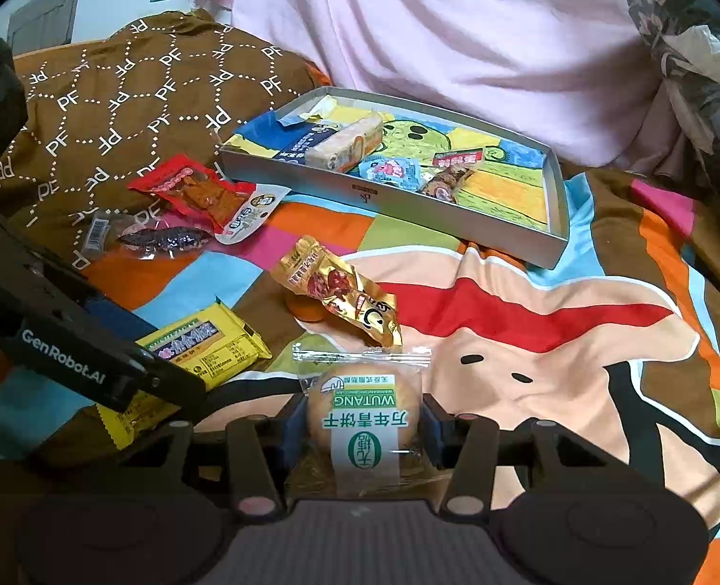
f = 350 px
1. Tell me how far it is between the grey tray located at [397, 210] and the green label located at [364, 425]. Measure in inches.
8.7 in
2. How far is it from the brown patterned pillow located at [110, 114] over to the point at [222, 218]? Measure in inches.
10.1 in
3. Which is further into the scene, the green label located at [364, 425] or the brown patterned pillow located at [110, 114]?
the brown patterned pillow
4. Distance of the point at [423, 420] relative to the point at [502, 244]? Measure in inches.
8.4 in
